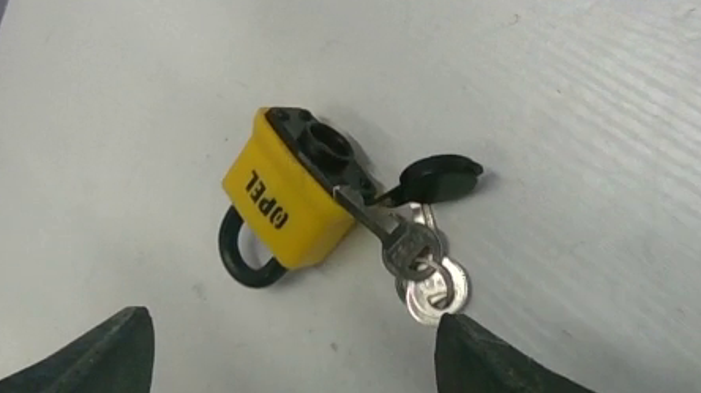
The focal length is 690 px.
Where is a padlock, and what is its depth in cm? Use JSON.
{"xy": [289, 169], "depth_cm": 22.4}
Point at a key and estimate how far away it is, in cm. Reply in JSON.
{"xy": [438, 179], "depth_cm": 20.1}
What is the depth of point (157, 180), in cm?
31.1
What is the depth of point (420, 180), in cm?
20.2
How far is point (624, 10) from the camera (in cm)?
18.9
